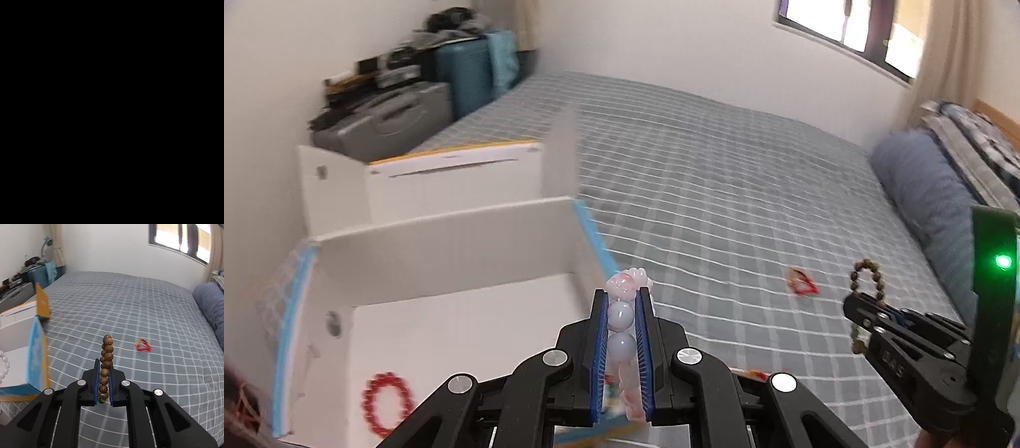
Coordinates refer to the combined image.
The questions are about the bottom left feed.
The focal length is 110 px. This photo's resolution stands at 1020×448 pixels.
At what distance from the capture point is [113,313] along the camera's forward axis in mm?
537

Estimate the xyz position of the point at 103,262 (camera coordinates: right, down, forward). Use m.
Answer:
(-0.074, -0.813, 0.965)

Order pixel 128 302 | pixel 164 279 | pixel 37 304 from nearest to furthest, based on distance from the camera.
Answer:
pixel 37 304
pixel 128 302
pixel 164 279

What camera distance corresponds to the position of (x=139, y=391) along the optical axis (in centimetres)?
6.5

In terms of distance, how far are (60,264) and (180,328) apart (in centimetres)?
133.1

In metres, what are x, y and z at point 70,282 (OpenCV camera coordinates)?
(-0.401, -0.530, 0.905)

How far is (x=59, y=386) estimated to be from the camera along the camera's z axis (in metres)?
0.248

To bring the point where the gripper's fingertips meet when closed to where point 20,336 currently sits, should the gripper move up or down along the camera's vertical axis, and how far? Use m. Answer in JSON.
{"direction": "up", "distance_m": 0.036}

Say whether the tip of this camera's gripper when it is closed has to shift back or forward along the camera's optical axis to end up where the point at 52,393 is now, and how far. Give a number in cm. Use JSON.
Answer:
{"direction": "back", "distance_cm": 7.4}

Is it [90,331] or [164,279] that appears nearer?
[90,331]

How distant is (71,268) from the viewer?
106.8cm

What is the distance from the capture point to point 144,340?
1.321 feet

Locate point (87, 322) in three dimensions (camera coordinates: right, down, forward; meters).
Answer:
(-0.107, -0.060, 0.464)

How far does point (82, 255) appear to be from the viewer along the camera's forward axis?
3.073 feet

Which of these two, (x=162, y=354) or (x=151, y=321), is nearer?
(x=162, y=354)

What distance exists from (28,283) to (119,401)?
1.146 metres

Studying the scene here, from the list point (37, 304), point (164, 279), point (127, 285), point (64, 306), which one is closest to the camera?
point (37, 304)

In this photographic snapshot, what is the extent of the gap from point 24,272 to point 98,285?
0.805 metres

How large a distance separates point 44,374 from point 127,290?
2.590ft

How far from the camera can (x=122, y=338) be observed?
0.405 meters

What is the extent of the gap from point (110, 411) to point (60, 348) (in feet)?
0.873

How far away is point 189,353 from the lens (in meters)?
0.352

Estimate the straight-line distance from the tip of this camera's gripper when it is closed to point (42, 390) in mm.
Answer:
190

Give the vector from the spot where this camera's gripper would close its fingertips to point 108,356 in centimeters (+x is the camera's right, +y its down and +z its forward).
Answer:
(0.5, -1.8, -3.3)

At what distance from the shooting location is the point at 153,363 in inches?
12.74

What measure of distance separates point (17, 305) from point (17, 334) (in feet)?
2.136

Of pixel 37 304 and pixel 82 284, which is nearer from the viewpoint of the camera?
pixel 37 304
